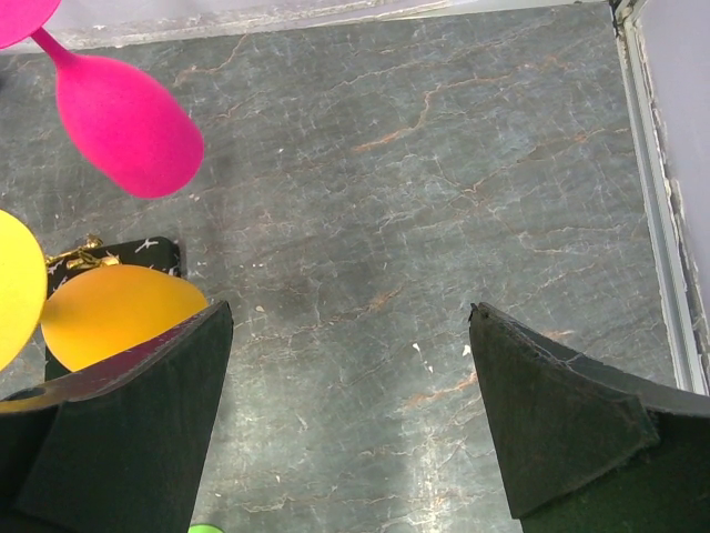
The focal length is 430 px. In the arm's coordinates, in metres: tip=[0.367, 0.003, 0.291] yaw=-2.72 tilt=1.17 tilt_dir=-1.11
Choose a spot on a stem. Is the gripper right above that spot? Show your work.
Stem: at (56, 50)
Spot straight below the gripper: (382, 364)
Error right in the image ~ -0.180 m
Error up in the image ~ 0.171 m
Image right, in the arm's axes = (cos(yaw), sin(yaw)) = (cos(-2.72), sin(-2.72)) = (-0.912, -0.409)
Image up, in the arm's axes = (-sin(yaw), cos(yaw)) = (0.409, -0.912)
Move = error right * image right + error up * image up = -0.180 * (-0.912, -0.409) + 0.171 * (0.409, -0.912) = (0.234, -0.082) m
Target = tip + move = (0.367, 0.003) + (0.234, -0.082) = (0.601, -0.079) m
Distance to move = sqrt(0.234**2 + (-0.082)**2) = 0.248 m
Lined up (within 0.02 m)? 0.248 >= 0.02, so no
